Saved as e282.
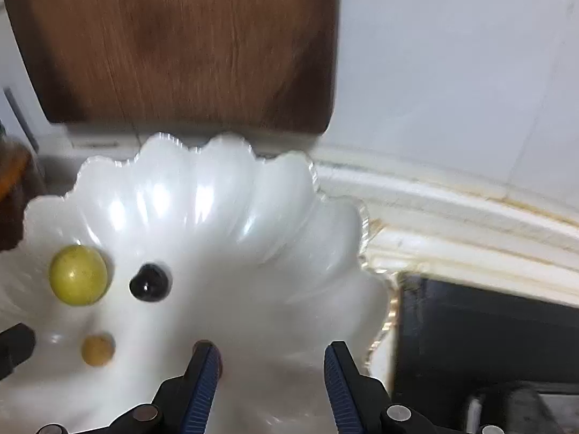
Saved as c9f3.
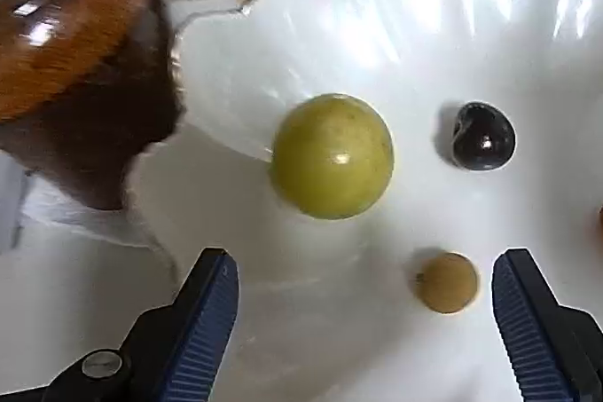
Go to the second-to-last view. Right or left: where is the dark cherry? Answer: Left.
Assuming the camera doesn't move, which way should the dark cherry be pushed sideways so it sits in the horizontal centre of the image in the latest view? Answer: Left.
